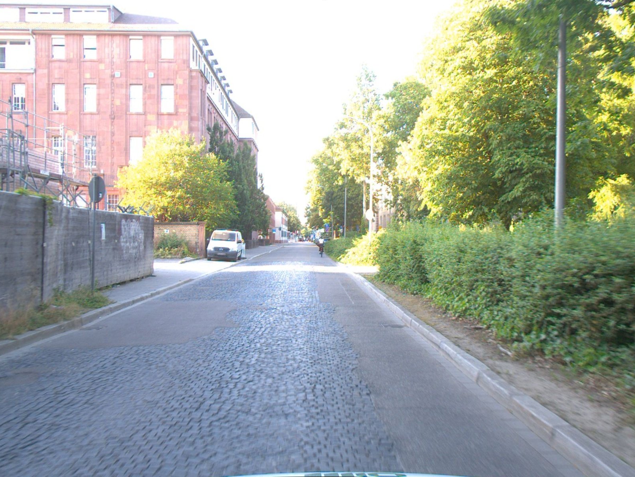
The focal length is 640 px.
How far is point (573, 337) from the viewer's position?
7.75 meters

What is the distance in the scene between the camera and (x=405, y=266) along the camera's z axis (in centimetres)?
1973

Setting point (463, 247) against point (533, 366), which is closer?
point (533, 366)

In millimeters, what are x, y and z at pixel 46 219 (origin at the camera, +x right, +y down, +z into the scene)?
(-5086, -343, 12053)

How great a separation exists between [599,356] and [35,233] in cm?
953

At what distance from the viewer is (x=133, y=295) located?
59.8 ft

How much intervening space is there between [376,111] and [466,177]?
28775 mm

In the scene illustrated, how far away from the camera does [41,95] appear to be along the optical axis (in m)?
54.1

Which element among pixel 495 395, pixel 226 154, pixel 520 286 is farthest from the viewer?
pixel 226 154

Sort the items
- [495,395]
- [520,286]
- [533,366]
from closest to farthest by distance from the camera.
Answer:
1. [495,395]
2. [533,366]
3. [520,286]

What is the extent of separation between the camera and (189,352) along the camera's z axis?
9.24 m

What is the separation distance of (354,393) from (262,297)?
1117 centimetres

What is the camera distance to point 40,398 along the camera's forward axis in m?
6.71

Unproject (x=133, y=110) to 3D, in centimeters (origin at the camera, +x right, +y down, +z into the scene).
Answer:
(-1582, -1043, 5506)

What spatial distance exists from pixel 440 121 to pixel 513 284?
702 inches

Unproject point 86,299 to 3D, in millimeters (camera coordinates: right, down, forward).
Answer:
(-5379, 1338, 14965)

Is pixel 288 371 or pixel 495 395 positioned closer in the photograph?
pixel 495 395

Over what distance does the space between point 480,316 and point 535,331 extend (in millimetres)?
2289

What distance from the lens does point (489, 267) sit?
1072 cm

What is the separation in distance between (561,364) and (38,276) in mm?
8911

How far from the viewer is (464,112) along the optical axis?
27158mm

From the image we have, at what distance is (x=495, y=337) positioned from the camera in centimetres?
967

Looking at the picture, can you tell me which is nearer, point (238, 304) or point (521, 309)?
point (521, 309)
